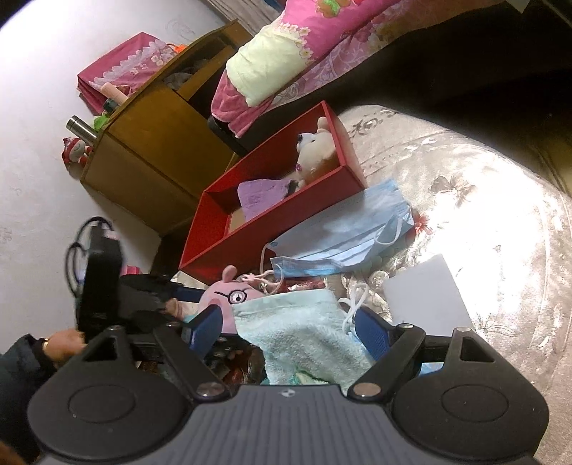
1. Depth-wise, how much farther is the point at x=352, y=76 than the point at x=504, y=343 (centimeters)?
28.3
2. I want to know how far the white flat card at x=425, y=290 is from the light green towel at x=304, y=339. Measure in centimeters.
10.2
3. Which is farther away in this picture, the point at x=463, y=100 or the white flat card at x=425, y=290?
point at x=463, y=100
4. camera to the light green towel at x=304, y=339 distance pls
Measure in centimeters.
18.7
